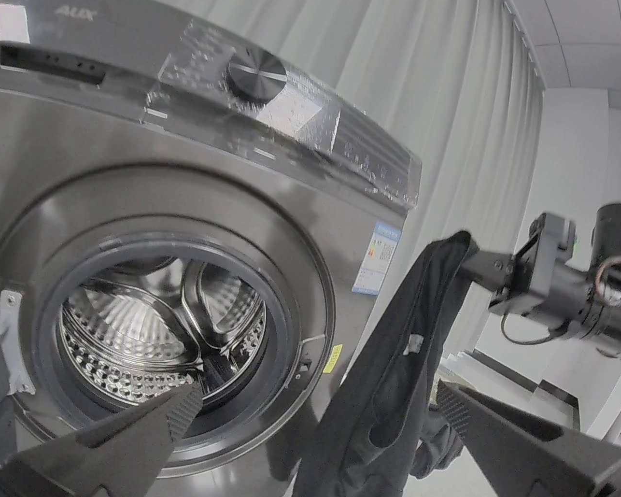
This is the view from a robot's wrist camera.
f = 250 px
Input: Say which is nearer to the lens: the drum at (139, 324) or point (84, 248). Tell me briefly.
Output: Point (84, 248), by the look of it.
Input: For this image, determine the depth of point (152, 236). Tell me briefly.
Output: I'd say 22.2 cm.
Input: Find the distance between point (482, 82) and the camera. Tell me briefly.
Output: Close to 110.6 cm.
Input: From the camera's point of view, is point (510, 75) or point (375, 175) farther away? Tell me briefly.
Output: The farther one is point (510, 75).
